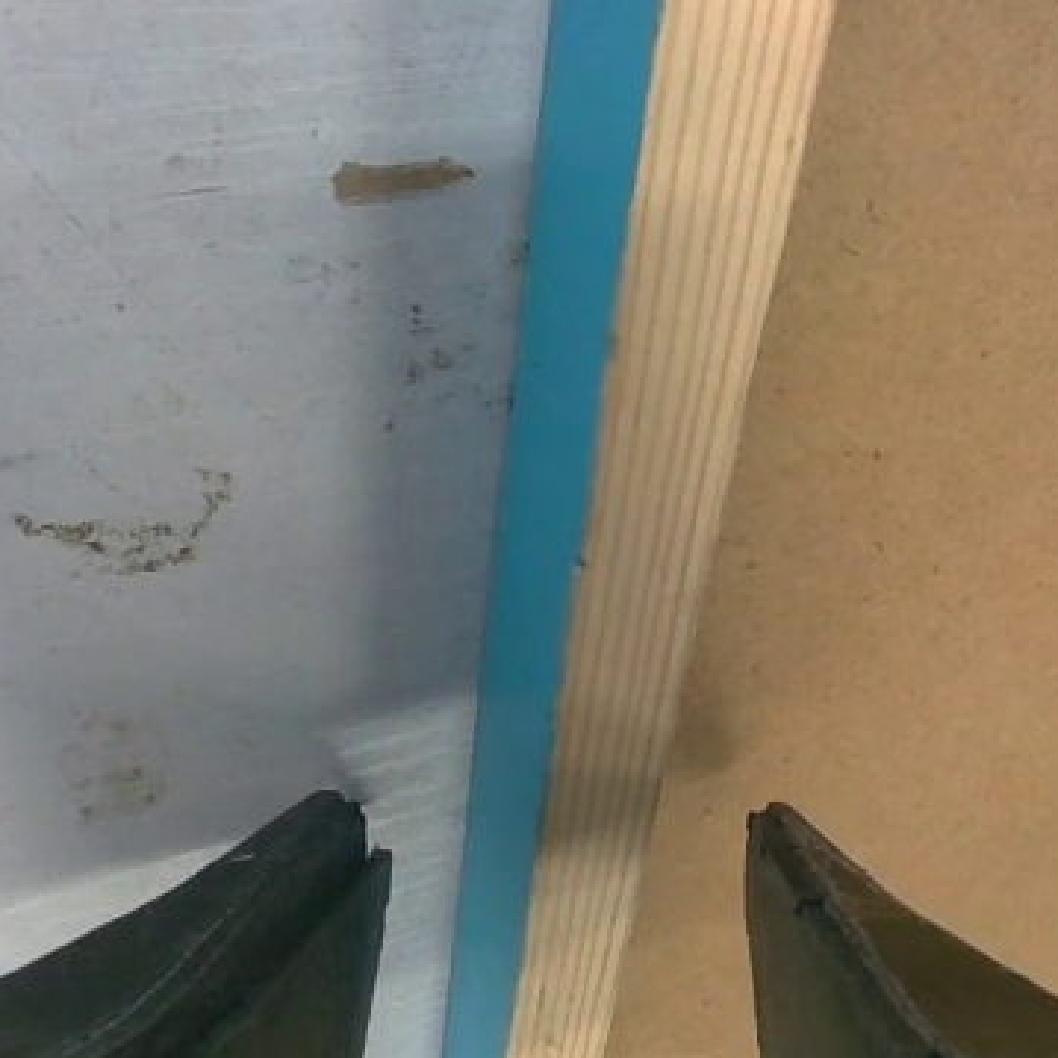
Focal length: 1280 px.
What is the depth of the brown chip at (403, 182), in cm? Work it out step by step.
True span ≈ 1.1 cm
Edge pixels: (334, 185), (461, 180)
Apparent span = √((461 − 334)² + (185 − 180)²) = 127 px
Depth = focal length × true span ÷ apparent span = 1280 × 1.1 ÷ 127 = 11.1 cm
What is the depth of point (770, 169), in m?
0.110
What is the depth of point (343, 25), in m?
0.103
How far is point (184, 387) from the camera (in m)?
0.116
